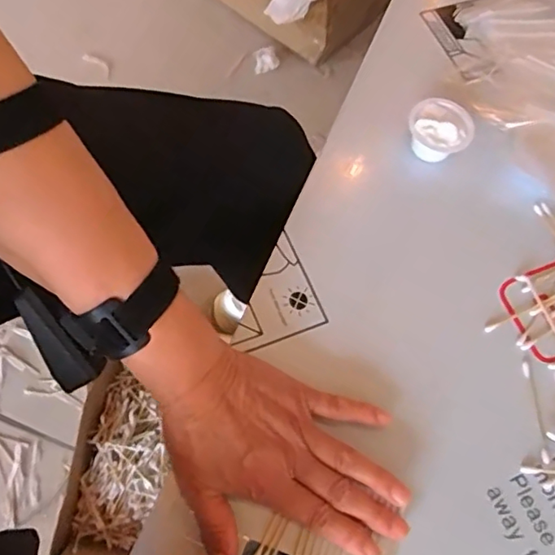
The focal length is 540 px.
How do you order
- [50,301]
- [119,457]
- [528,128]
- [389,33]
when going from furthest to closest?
[119,457] → [389,33] → [528,128] → [50,301]

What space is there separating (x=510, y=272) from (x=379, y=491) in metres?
0.204

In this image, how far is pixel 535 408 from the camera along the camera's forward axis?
0.388 metres

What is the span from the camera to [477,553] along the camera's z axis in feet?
1.146

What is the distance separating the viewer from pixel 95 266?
0.292 metres

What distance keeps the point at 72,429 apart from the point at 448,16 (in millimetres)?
715

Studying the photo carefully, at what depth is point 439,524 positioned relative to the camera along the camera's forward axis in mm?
352

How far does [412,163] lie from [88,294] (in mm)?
301

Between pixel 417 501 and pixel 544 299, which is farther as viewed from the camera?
pixel 544 299

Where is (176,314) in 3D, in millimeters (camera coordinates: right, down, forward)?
(-61, 22, 325)

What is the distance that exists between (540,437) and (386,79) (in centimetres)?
33.4

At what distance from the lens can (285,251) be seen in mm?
422

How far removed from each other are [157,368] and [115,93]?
0.233 metres

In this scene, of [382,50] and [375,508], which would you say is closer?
[375,508]

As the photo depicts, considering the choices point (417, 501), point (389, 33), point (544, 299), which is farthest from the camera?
point (389, 33)

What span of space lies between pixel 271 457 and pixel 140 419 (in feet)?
1.548

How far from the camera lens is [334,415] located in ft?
1.176

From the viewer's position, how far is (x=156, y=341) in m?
0.315

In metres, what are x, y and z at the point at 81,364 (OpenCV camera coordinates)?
(-0.121, 0.054, 0.335)

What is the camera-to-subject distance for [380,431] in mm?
372

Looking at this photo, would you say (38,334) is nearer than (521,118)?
Yes

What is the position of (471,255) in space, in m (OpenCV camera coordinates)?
(0.155, -0.017, 0.432)

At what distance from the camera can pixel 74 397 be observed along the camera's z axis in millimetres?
804
